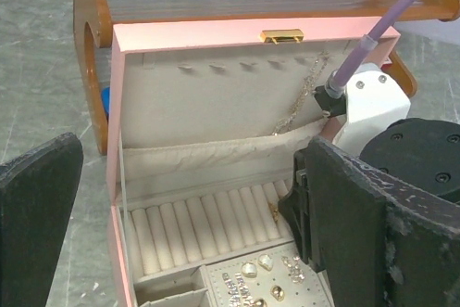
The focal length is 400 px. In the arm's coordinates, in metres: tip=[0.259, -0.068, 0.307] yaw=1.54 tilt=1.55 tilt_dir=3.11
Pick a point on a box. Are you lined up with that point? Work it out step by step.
Box: at (217, 112)
Where the gripper would land, going straight down: (125, 281)
Error right in the image ≈ 0.052 m
Error up in the image ≈ 0.123 m
Image right, in the arm's axes = (cos(yaw), sin(yaw)) = (cos(1.54), sin(1.54)) = (0.031, 1.000)
Image up, in the arm's axes = (-sin(yaw), cos(yaw)) = (-1.000, 0.031)
Move = error right × image right + error up × image up = 0.052 × (0.031, 1.000) + 0.123 × (-1.000, 0.031) = (-0.121, 0.056) m
New position = tip + move = (0.259, -0.068) + (-0.121, 0.056) = (0.138, -0.012) m
Length of the move = √((-0.121)² + 0.056²) = 0.133 m
Lined up (within 0.02 m)? 0.133 ≥ 0.02, so no
